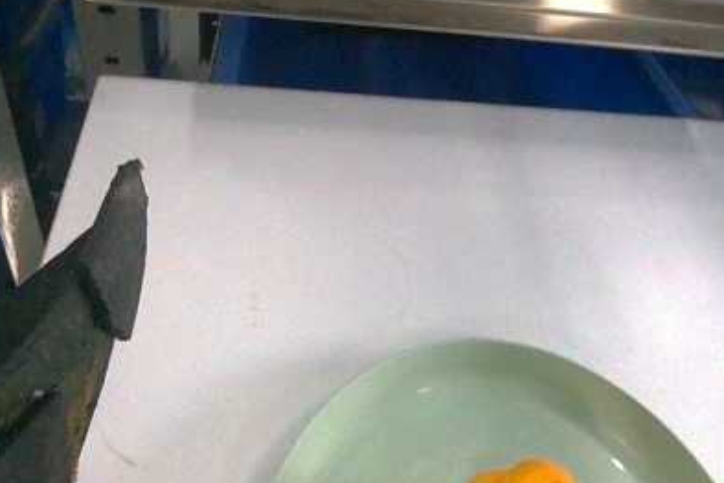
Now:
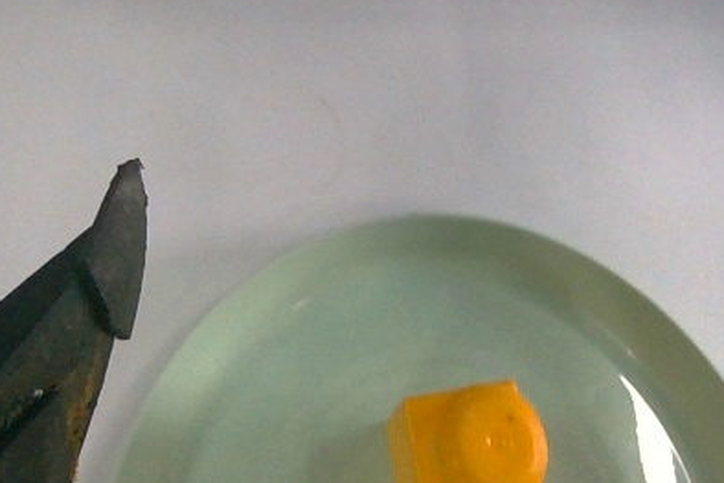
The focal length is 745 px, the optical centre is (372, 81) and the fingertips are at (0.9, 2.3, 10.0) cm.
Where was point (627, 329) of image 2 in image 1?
[636, 440]
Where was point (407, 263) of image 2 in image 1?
[464, 380]
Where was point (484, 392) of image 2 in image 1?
[535, 465]
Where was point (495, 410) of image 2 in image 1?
[544, 477]
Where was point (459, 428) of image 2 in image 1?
out of view
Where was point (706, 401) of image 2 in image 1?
out of view
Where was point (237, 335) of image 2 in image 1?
[339, 431]
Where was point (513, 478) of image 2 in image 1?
out of view
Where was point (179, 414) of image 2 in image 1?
out of view
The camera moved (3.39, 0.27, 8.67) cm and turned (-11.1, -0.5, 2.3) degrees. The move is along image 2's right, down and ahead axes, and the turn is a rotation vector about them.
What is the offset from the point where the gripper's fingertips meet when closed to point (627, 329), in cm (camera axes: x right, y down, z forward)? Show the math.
Same point in image 1: (636, 440)
Lens distortion: small
With the camera's turn undone = (636, 440) rotated by (11.1, 0.5, -2.3) degrees = (636, 266)
Parallax in y = 266 - 329 = -63 px
Pixels from centre = 266 - 81 = 185 px
Depth = (focal length * move down - pixels from centre * move ahead) / parallax = (745 * 0.27 - 185 * 8.67) / (-63) = (201.15 - 1603.95) / (-63) = -1402.8 / (-63) = 22.3 cm
Right of the camera = (x - centre x) * depth / focal length = (627 - 372) * 22.3 / 745 = 7.6 cm
Down from the camera = (y - centre y) * depth / focal length = (329 - 81) * 22.3 / 745 = 7.4 cm
From the fingertips = (right, down, depth) - fingertips = (7.6, 7.4, 22.3) - (0.9, 2.3, 10.0) = (6.7, 5.1, 12.3) cm
Would closing now pinch that exact spot? no
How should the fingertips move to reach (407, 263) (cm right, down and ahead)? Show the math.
Same point in image 1: (464, 380)
Lens distortion: small
With the camera's turn undone = (464, 380) rotated by (11.1, 0.5, -2.3) degrees = (474, 219)
Parallax in x = 474 - 407 = 67 px
Pixels from centre = 474 - 372 = 102 px
Depth = (focal length * move right - pixels from centre * move ahead) / parallax = (745 * 3.39 - 102 * 8.67) / 67 = (2525.55 - 884.34) / 67 = 1641.21 / 67 = 24.5 cm
Right of the camera = (x - centre x) * depth / focal length = (407 - 372) * 24.5 / 745 = 1.2 cm
Down from the camera = (y - centre y) * depth / focal length = (263 - 81) * 24.5 / 745 = 6.0 cm
From the fingertips = (right, down, depth) - fingertips = (1.2, 6.0, 24.5) - (0.9, 2.3, 10.0) = (0.3, 3.7, 14.5) cm
Would closing now pinch that exact spot? no
